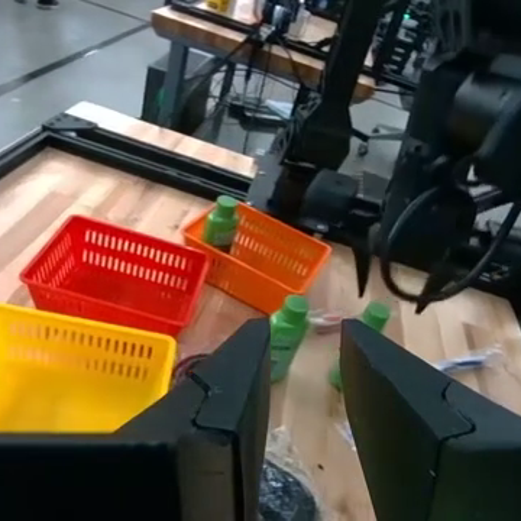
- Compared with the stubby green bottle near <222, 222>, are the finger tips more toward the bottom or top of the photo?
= bottom
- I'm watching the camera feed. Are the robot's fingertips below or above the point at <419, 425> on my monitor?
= above
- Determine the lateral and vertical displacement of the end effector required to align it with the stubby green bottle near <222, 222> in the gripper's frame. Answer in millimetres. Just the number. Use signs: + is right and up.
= [-55, -74]
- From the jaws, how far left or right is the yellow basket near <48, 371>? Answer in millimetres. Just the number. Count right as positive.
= -192
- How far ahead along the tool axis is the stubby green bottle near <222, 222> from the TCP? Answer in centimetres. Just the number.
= 40
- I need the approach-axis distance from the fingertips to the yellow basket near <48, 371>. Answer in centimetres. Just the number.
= 24
